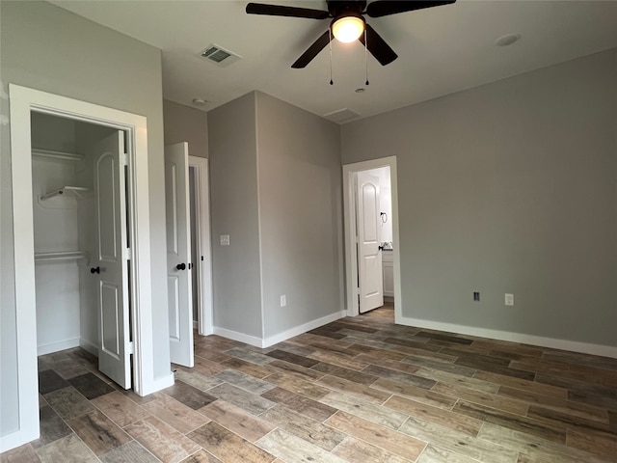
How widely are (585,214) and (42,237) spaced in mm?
5540

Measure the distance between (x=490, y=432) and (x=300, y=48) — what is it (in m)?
3.14

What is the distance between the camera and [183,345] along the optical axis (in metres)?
3.12

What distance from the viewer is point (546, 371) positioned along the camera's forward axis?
2797mm

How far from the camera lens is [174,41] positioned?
2658mm

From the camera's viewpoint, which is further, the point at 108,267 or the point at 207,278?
the point at 207,278

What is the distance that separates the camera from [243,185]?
12.4 feet

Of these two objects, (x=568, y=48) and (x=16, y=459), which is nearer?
(x=16, y=459)

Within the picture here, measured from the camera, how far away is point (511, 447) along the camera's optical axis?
1.86 meters

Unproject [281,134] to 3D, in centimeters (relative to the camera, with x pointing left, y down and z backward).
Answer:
(33, -115, -391)

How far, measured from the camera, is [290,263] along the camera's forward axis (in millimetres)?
3994

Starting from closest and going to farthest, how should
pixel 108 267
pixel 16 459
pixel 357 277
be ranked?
pixel 16 459, pixel 108 267, pixel 357 277

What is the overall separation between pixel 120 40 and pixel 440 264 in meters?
3.87

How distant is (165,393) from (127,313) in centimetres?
70

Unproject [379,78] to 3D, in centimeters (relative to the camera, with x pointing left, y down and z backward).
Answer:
(-73, -158, -341)

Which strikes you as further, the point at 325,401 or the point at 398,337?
the point at 398,337

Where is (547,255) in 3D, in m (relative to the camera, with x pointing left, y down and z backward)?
(-2.42, 0.24, -3.34)

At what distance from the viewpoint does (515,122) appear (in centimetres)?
349

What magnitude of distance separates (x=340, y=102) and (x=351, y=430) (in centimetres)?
345

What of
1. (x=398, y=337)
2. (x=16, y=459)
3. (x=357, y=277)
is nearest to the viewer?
(x=16, y=459)

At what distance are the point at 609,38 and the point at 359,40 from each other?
7.13 ft

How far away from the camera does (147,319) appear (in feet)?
8.54

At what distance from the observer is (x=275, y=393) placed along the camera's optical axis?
101 inches
